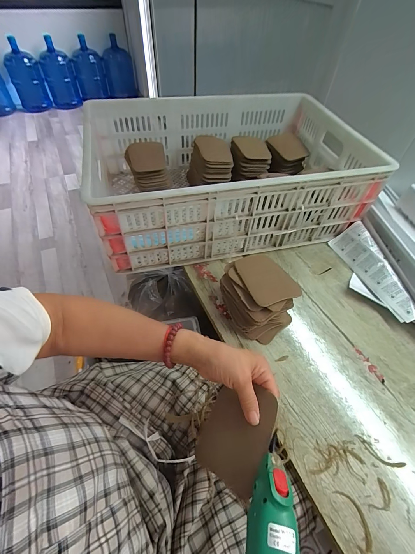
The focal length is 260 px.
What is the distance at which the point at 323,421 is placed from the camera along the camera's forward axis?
0.389 m

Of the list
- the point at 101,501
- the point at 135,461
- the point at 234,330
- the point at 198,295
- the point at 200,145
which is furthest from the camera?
the point at 200,145

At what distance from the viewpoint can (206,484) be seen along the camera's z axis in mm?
347

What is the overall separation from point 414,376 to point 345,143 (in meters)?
0.551

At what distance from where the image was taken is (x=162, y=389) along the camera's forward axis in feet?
1.408

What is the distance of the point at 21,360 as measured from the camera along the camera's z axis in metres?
0.253

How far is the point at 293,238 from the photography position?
637mm

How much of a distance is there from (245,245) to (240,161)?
0.906 feet

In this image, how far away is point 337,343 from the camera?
0.479 meters

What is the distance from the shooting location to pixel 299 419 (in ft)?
1.278

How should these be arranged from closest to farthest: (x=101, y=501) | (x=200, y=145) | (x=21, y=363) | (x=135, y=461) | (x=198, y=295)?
1. (x=101, y=501)
2. (x=21, y=363)
3. (x=135, y=461)
4. (x=198, y=295)
5. (x=200, y=145)

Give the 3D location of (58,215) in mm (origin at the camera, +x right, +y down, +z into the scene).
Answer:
(-958, -387, 1686)

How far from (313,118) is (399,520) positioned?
87.2cm

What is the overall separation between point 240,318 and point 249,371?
14.4 centimetres

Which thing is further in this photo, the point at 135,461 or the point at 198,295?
the point at 198,295

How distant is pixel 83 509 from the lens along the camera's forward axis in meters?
0.167

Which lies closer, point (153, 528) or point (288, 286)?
point (153, 528)

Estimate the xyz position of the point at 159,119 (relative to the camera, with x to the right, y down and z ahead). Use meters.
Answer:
(-0.131, -0.429, 0.738)

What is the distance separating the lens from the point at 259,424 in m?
0.296

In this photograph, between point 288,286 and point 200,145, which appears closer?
point 288,286

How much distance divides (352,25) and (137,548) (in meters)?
1.159

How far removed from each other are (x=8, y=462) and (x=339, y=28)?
1.155 metres

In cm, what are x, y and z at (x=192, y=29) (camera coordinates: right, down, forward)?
(-7.4, -124.3, 139.1)
